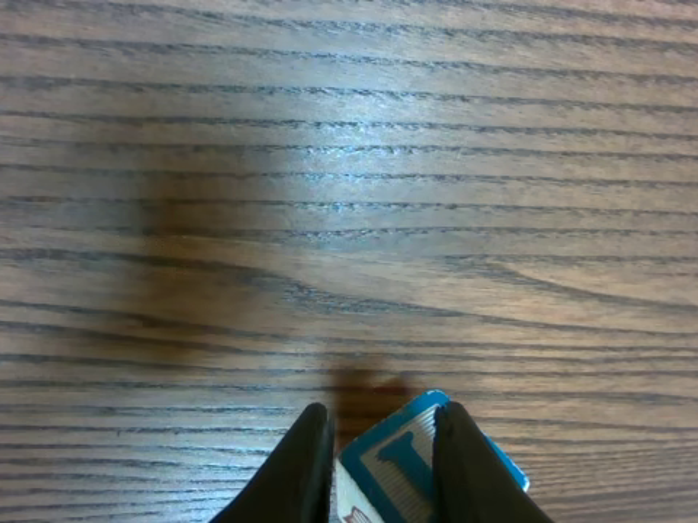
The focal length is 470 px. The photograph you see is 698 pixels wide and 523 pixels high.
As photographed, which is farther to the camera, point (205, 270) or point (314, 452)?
point (205, 270)

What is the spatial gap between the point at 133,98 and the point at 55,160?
0.068 ft

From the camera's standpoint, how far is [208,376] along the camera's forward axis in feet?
0.380

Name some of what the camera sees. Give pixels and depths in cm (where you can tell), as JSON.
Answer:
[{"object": "tabletop", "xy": [345, 173], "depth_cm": 11.5}, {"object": "blue-bordered block", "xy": [397, 458]}]

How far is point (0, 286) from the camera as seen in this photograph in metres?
0.104

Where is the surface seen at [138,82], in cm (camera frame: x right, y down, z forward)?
(-4.5, -3.9, 10.4)

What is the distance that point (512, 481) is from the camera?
0.209 ft

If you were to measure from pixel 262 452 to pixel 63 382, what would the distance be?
0.160 ft

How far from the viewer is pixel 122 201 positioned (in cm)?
10.6

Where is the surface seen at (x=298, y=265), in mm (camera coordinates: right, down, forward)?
(-12, 1, 116)

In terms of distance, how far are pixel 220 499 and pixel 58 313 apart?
60mm

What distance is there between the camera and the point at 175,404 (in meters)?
0.115

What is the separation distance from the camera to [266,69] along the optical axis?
10.8cm

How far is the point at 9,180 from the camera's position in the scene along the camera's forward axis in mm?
101

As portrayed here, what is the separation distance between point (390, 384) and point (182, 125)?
0.267 feet

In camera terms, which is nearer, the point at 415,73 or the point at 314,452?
the point at 314,452

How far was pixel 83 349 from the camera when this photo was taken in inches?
4.30

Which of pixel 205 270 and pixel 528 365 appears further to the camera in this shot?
pixel 528 365
